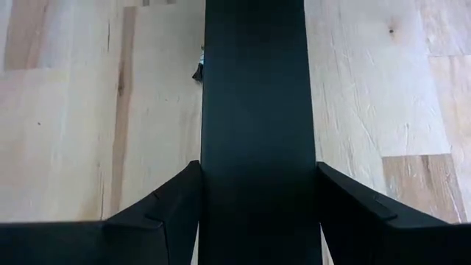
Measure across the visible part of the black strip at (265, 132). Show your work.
Actual size ≈ 4.7 cm
Endpoints: (202, 132), (313, 132)
Size in pixels = 313 - 202 = 111 px
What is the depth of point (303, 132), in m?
0.100
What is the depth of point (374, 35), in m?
0.165
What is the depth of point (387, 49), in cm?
16.3
